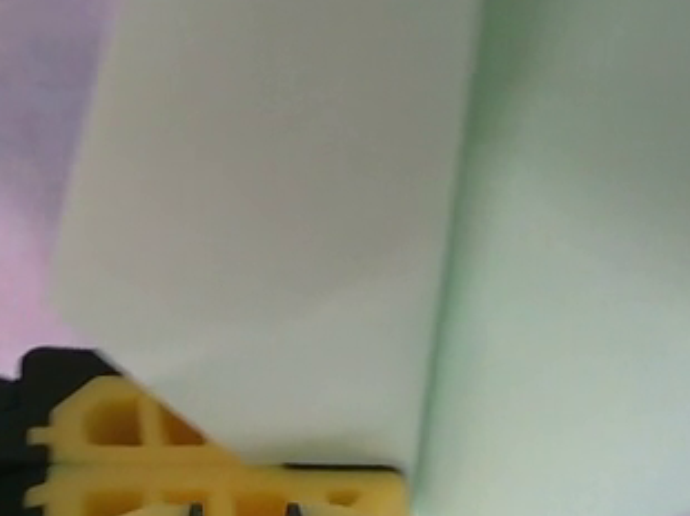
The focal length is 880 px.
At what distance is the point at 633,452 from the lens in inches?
5.33

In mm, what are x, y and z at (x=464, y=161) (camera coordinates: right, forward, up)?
(17, 129, 14)

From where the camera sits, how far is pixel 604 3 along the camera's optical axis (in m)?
0.11

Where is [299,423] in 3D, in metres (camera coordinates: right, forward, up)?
(-0.008, 0.146, -0.027)

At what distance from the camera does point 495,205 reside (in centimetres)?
13.4

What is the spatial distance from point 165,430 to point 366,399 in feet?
0.11

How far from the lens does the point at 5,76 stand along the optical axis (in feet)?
0.73

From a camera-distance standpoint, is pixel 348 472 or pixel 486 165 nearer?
pixel 486 165

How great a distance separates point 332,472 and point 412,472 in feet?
0.05

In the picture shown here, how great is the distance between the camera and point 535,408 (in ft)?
0.47

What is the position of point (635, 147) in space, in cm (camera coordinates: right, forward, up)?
(3.7, 11.7, 1.4)

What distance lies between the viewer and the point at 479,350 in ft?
0.48

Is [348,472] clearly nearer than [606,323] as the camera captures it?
No

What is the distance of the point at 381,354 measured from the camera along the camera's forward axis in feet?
0.47

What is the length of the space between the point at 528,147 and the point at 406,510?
0.07 meters

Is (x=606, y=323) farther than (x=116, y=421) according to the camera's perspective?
No

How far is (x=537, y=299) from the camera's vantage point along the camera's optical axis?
0.445 feet

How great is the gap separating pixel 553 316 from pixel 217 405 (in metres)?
0.05

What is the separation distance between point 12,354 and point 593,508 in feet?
0.69

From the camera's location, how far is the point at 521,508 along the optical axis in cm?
15.4

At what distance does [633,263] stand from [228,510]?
0.234 feet
